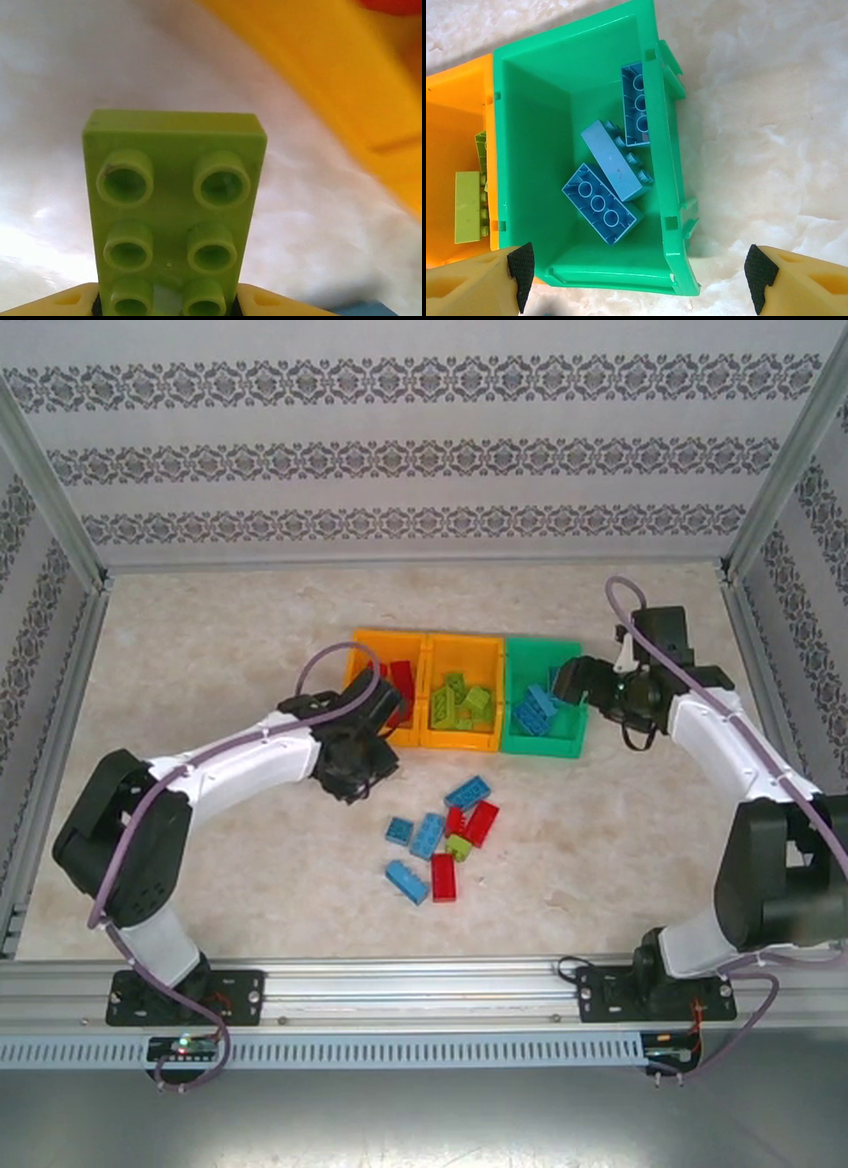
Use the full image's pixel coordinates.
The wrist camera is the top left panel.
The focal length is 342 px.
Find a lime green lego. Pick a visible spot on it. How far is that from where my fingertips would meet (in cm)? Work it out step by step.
Where the fingertips would meet: pixel (166, 300), depth ≈ 9.4 cm
Lime green lego: pixel (174, 216), depth ≈ 6.8 cm
Forward = object depth - fingertip depth = 6.8 - 9.4 = -2.6 cm
Right of the fingertips ≈ 0.1 cm
Down from the fingertips ≈ -2.6 cm
Distance = √(forward² + right² + down²) = √((-2.6)² + 0.1² + (-2.6)²) = 3.7 cm
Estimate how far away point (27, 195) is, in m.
0.126
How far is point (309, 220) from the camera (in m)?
0.169
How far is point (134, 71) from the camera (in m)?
0.123
